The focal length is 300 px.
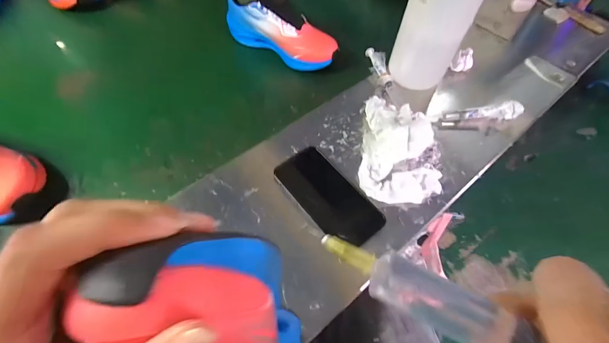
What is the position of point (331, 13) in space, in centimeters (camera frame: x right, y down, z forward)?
(10.8, -62.4, 117.0)

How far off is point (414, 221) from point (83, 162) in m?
0.483

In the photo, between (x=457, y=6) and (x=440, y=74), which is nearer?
(x=457, y=6)

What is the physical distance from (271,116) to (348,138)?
0.482ft

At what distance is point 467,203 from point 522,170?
26.6cm

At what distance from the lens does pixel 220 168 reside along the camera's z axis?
40.8 centimetres

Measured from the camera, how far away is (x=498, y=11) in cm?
64.9

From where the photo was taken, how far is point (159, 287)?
95 millimetres

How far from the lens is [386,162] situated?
0.402 m

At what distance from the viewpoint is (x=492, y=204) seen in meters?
1.302

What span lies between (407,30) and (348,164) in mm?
225

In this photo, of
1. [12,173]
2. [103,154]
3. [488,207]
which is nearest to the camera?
[12,173]

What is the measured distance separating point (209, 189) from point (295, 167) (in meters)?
0.117

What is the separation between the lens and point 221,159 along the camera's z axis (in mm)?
446

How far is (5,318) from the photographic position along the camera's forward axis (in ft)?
0.294

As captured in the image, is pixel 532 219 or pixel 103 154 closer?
pixel 103 154

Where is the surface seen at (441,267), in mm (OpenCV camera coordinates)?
(395, 276, 853)

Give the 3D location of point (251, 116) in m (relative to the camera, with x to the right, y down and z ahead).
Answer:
(-0.091, -0.095, 0.507)

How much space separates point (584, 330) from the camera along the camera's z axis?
8.3 centimetres

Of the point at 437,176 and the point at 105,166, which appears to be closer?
the point at 437,176

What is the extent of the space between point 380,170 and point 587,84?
184.8 cm

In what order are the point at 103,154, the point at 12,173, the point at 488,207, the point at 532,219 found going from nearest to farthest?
1. the point at 12,173
2. the point at 103,154
3. the point at 532,219
4. the point at 488,207

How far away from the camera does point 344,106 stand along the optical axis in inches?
18.64
